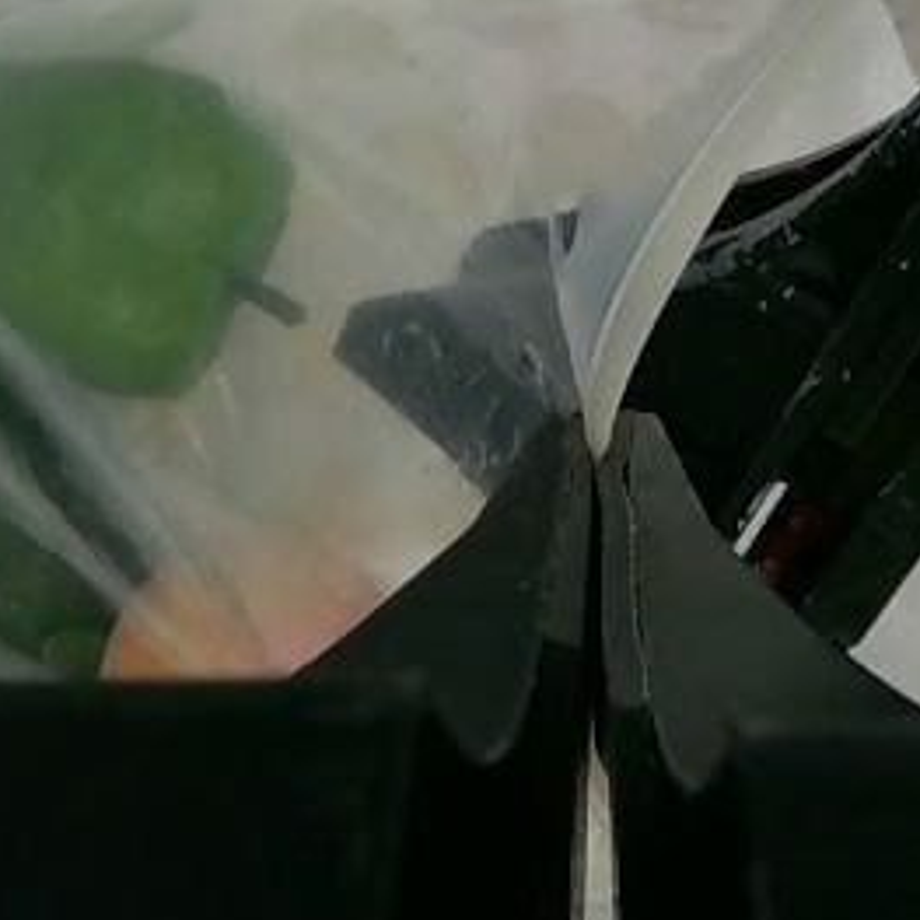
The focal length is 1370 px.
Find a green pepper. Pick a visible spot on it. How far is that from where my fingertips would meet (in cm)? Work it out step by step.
Where the fingertips would meet: at (596, 451), depth ≈ 14.9 cm
Green pepper: at (92, 194), depth ≈ 34.8 cm
Ahead = object depth - fingertip depth = 34.8 - 14.9 = 19.9 cm
Right of the fingertips ≈ -12.7 cm
Down from the fingertips ≈ -4.0 cm
Total distance = √(ahead² + right² + down²) = √(19.9² + (-12.7)² + (-4.0)²) = 23.9 cm
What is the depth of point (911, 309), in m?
0.18
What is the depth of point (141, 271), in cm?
35.4
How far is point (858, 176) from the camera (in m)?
0.19
